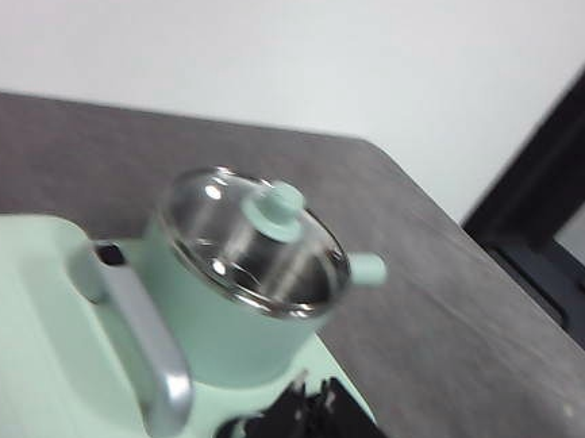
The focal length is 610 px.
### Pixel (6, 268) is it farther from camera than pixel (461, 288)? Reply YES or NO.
NO

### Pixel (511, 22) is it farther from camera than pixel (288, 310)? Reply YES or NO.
YES

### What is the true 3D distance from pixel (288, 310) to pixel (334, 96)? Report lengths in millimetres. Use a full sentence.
The actual distance between pixel (288, 310) and pixel (334, 96) is close to 717mm.

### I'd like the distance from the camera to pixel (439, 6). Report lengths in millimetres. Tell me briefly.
The camera depth at pixel (439, 6) is 1066mm.

